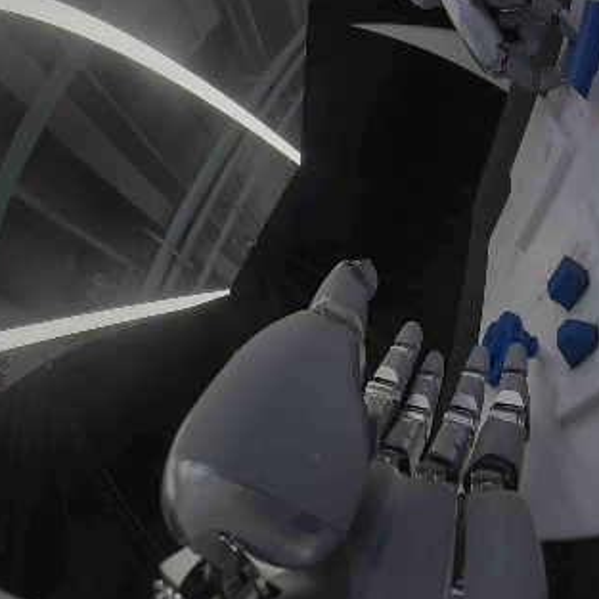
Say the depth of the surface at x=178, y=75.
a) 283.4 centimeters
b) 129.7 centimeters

b) 129.7 centimeters

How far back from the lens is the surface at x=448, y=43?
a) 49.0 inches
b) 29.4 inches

b) 29.4 inches

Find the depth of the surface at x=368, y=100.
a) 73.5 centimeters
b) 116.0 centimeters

b) 116.0 centimeters

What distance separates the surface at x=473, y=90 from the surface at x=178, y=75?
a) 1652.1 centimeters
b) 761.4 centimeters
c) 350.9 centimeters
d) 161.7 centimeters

d) 161.7 centimeters

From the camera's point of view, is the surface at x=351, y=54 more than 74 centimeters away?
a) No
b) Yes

b) Yes

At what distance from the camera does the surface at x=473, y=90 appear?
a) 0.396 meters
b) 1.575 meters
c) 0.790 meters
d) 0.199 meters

c) 0.790 meters

